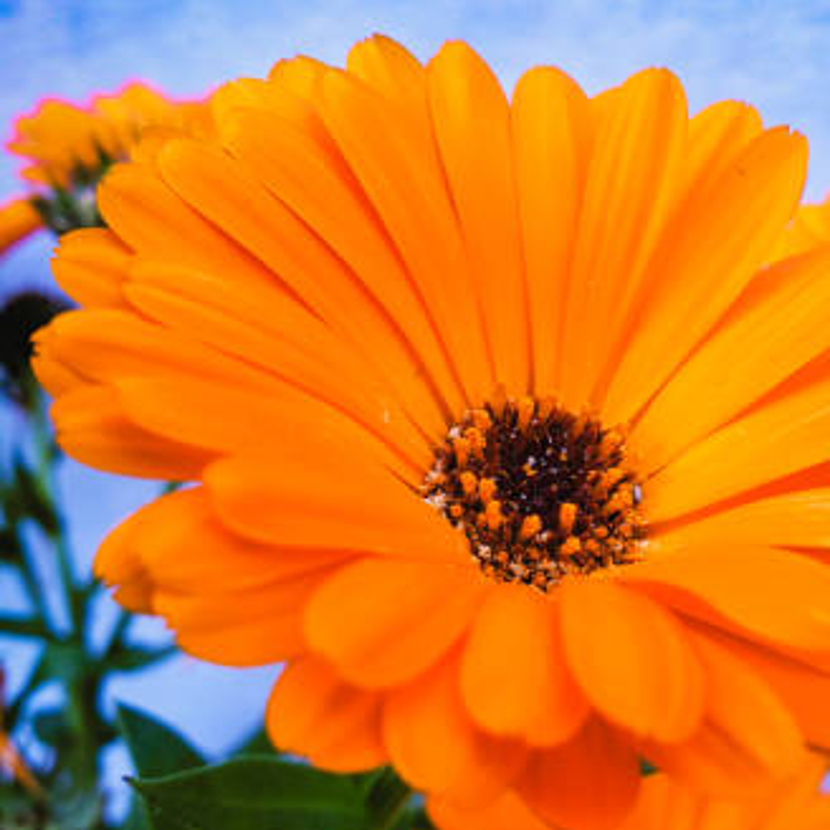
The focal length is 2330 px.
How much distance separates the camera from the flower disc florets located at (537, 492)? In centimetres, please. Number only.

17.5

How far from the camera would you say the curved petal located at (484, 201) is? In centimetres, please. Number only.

16.3

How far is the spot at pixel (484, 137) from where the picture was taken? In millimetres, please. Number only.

157

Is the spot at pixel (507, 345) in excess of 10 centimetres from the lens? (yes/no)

Yes.

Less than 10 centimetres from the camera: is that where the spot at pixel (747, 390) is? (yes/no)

No.

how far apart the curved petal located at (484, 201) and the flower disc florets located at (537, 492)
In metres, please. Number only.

0.024

